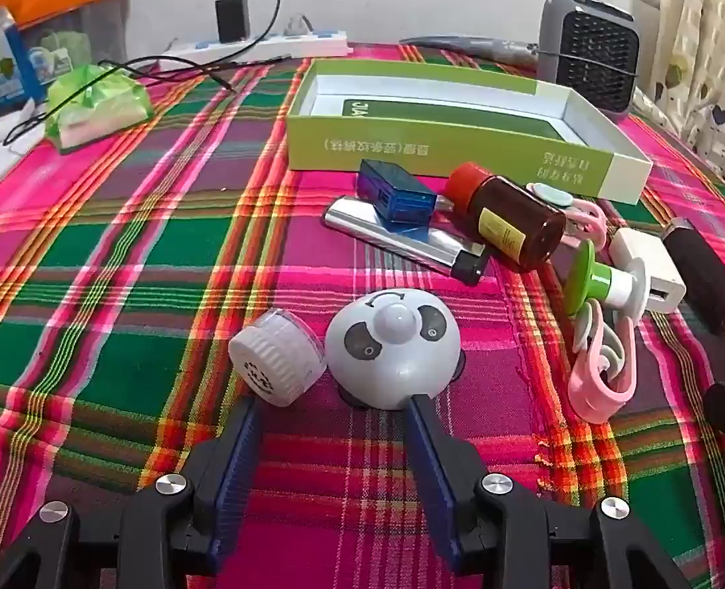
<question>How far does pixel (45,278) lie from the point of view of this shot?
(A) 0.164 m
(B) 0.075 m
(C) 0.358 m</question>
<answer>A</answer>
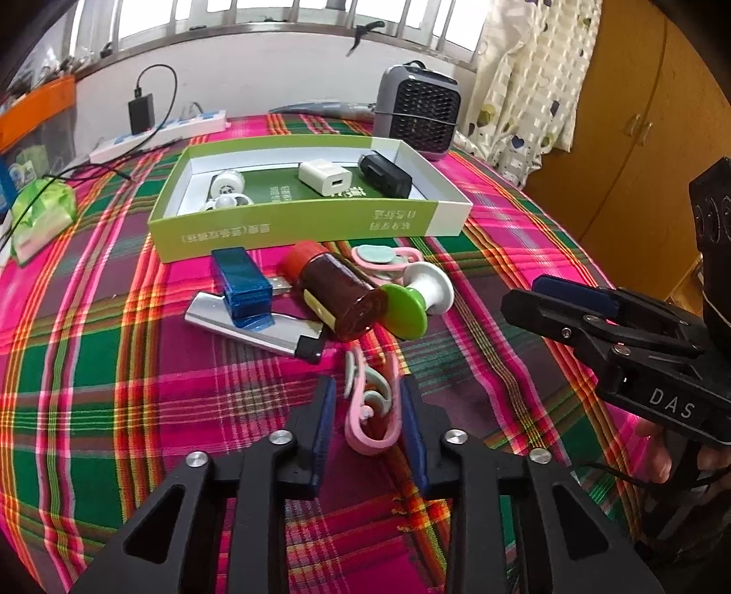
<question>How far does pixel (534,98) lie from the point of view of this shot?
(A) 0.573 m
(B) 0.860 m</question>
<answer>A</answer>
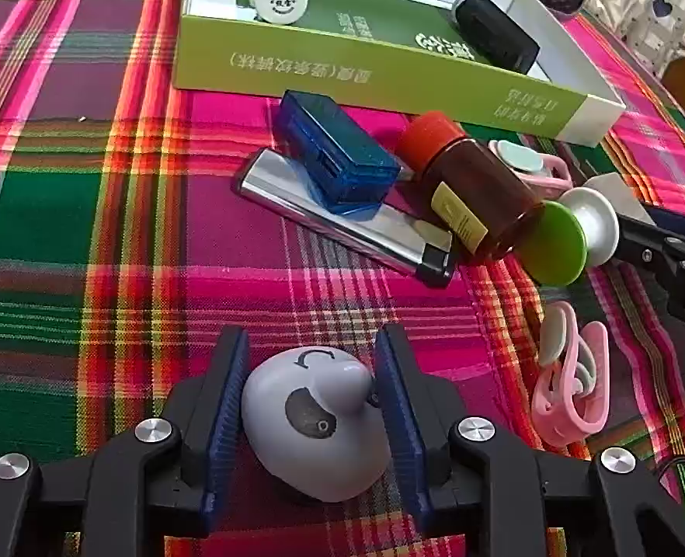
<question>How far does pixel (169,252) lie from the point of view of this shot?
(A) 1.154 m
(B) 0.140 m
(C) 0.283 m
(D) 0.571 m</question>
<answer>B</answer>
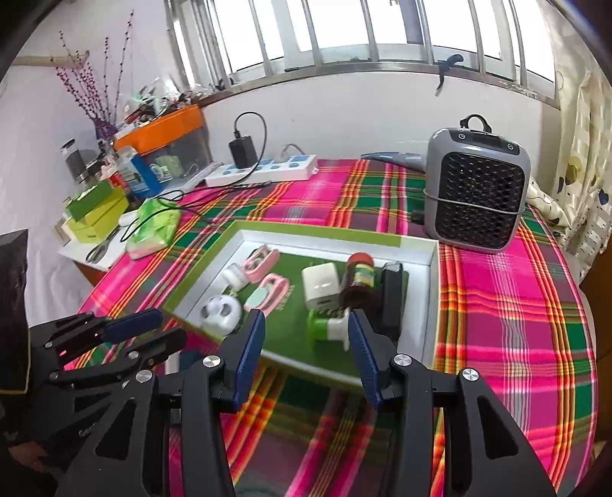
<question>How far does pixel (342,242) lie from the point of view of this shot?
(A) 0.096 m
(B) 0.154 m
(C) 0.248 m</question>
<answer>C</answer>
